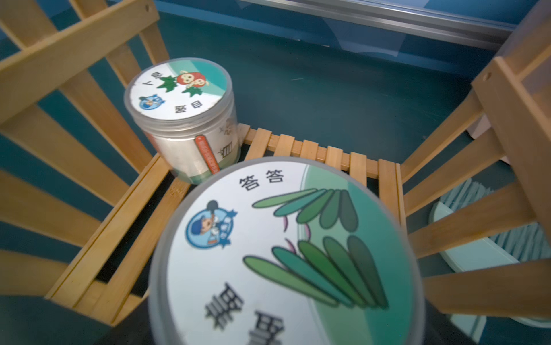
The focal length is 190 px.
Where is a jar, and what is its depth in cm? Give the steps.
Location: (178, 97)
Endpoints: (151, 141), (232, 89)
Apparent size = √((232 - 151)² + (141 - 89)²) = 96 px
Physical size ≈ 7.8 cm
Depth = focal length · physical size / apparent size = 190 · 7.8 / 96 = 15.4 cm
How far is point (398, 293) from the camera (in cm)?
5.6
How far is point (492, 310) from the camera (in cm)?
10.4
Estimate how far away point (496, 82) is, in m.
0.130
